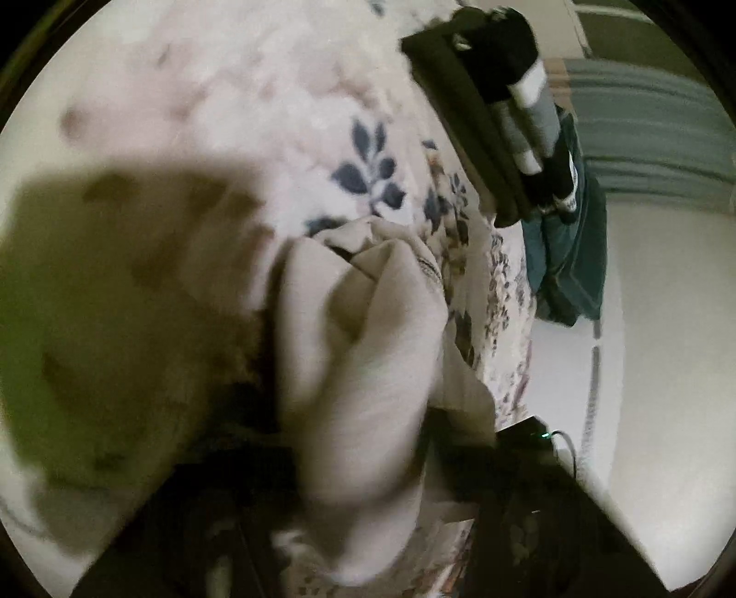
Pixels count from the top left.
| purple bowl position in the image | purple bowl not found |
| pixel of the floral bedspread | (284,119) |
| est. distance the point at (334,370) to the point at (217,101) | 4 inches |
